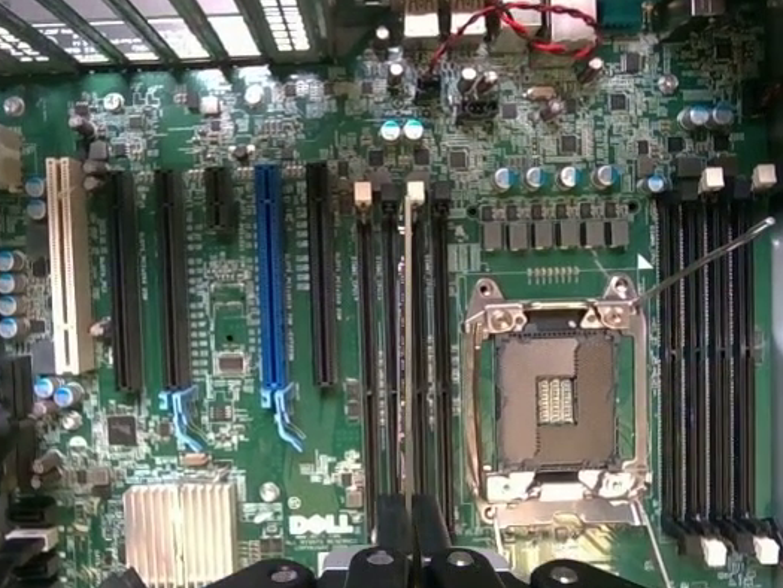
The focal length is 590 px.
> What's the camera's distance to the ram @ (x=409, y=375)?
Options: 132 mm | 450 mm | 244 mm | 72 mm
244 mm
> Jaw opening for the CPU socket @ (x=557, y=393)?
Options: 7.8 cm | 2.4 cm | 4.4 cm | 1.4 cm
7.8 cm
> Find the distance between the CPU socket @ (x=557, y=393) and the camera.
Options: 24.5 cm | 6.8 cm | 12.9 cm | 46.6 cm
24.5 cm
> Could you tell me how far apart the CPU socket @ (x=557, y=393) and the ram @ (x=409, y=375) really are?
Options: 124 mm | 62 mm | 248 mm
62 mm
